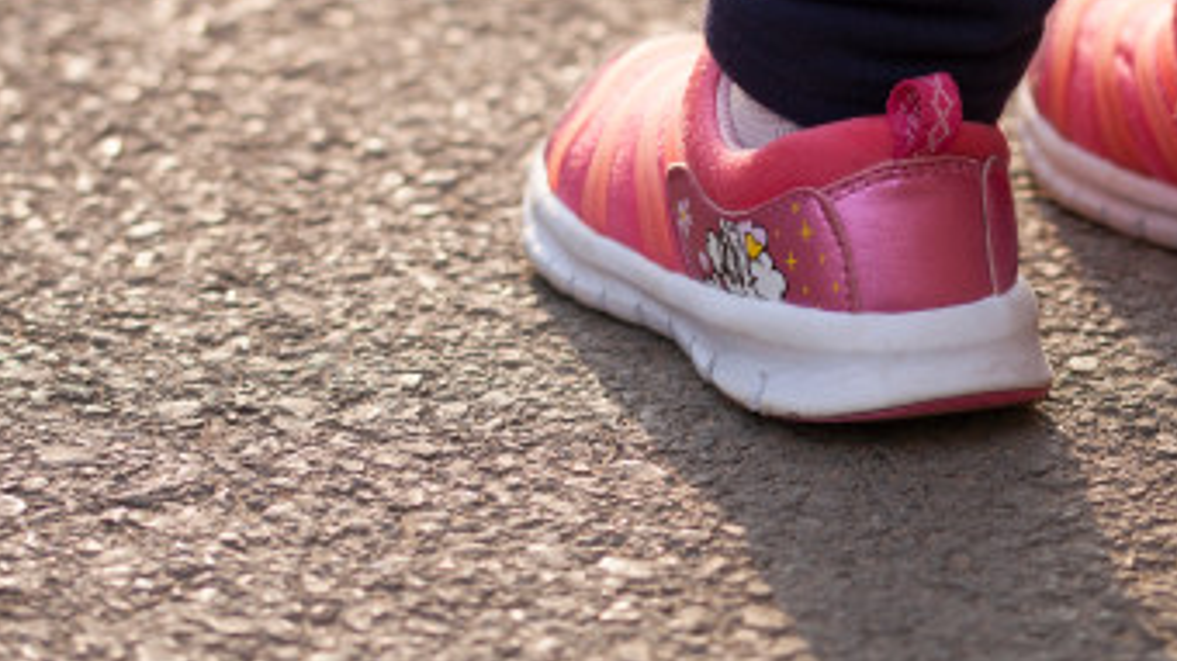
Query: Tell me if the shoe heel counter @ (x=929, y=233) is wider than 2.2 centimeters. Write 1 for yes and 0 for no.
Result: 1
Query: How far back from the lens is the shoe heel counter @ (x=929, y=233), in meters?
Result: 1.096 meters
